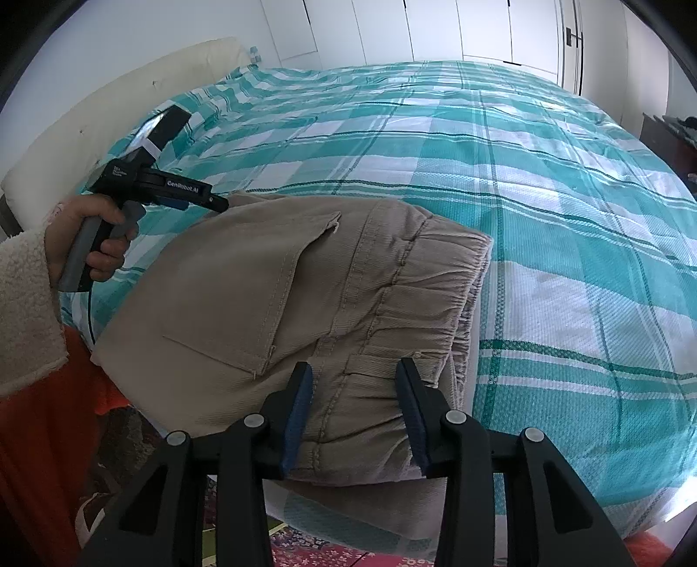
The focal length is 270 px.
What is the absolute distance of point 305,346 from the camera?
12.7 centimetres

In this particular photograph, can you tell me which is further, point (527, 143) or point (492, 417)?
point (527, 143)

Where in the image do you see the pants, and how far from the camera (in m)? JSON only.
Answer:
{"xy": [304, 283], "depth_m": 0.143}

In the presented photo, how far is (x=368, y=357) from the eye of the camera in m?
0.119

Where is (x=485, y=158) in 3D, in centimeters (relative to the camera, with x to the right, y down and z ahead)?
(17.4, -18.6, 28.5)

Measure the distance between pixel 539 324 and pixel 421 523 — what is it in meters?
0.135

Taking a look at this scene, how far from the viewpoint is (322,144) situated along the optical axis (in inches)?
15.54

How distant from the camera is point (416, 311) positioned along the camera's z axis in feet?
0.411

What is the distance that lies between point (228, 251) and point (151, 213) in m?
0.442

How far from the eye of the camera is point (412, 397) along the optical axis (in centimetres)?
8.6

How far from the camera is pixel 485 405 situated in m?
0.122

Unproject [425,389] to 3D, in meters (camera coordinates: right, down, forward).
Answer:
(0.026, 0.032, 0.089)

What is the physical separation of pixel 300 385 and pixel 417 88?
794 millimetres

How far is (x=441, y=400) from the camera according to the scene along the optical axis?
0.084 metres

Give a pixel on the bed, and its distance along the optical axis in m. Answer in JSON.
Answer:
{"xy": [566, 217], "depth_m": 0.202}

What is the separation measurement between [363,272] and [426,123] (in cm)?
39.2

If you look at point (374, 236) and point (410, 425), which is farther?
point (374, 236)

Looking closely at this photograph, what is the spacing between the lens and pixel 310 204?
186 millimetres

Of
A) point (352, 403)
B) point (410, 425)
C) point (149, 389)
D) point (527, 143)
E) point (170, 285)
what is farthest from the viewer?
point (527, 143)
